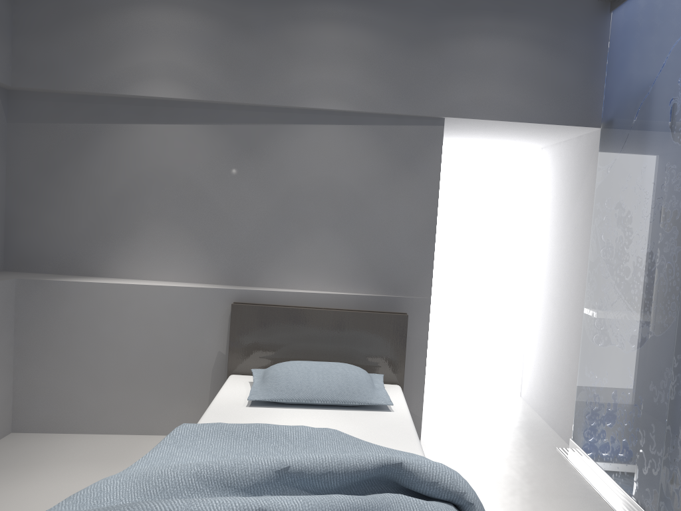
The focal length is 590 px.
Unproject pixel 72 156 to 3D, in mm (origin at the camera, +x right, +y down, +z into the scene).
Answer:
(-1629, -600, 3580)

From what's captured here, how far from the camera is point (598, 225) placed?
3500 millimetres

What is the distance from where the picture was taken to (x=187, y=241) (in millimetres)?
3618

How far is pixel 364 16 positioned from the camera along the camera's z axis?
3.48 meters

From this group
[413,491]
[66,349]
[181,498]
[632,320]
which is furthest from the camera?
[66,349]

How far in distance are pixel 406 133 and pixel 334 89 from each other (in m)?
0.50

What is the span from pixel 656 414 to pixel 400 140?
1996mm

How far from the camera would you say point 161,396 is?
3498 millimetres

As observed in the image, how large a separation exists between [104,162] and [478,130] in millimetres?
2404

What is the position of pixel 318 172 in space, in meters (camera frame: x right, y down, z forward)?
(-0.13, -0.50, 3.59)

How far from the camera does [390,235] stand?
362cm

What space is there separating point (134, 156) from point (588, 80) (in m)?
2.78

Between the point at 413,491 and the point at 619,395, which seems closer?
the point at 413,491

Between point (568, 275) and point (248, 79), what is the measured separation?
2426 mm

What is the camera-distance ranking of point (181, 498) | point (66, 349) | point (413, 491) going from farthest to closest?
point (66, 349) → point (413, 491) → point (181, 498)

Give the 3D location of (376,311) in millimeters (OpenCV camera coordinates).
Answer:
(215, 329, 3499)

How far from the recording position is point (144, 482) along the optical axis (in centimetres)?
186

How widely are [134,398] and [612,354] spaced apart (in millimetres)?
2734

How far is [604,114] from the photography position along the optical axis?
138 inches

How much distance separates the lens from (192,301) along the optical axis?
348 centimetres

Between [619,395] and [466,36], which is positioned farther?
[466,36]

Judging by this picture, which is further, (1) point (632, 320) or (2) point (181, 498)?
(1) point (632, 320)

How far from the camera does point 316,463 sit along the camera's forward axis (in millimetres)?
1908
